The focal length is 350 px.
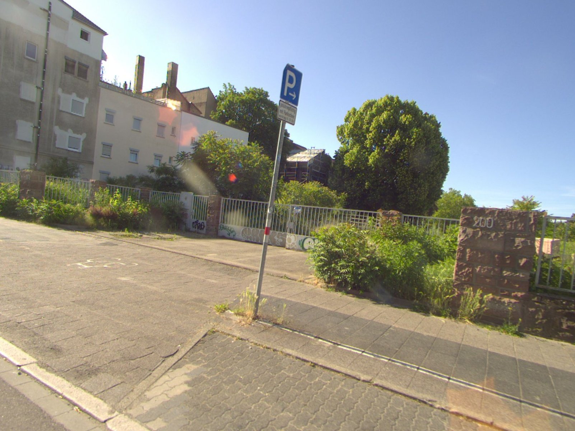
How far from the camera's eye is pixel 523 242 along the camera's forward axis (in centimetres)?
555

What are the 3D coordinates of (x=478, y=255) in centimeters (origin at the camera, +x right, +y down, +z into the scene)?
(310, 64, 584)

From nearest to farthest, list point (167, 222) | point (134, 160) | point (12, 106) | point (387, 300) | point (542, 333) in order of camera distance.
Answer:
point (542, 333) → point (387, 300) → point (167, 222) → point (12, 106) → point (134, 160)

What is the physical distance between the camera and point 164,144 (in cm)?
4428

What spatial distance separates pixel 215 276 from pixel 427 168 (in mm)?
42862

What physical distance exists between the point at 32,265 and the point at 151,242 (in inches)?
180

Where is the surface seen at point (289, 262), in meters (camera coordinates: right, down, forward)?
(0.05, 1.29, 10.18)

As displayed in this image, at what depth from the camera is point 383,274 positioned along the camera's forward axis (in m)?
6.58

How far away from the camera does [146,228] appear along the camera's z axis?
14.4m

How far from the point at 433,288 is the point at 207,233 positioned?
10196 mm

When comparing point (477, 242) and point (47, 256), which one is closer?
point (477, 242)

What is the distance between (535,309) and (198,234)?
12.1m

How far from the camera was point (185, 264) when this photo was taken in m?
8.19

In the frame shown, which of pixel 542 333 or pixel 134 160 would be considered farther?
pixel 134 160

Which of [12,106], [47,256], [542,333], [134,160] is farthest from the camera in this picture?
[134,160]

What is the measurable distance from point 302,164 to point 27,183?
186 ft

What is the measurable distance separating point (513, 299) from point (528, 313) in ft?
0.88

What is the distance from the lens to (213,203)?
14.8 meters

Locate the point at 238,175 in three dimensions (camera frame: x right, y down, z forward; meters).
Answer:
(-2.70, -2.10, 19.29)

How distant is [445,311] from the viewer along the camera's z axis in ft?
19.6

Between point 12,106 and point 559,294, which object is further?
point 12,106

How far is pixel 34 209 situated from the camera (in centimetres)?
1287

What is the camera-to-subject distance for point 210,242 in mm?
12945
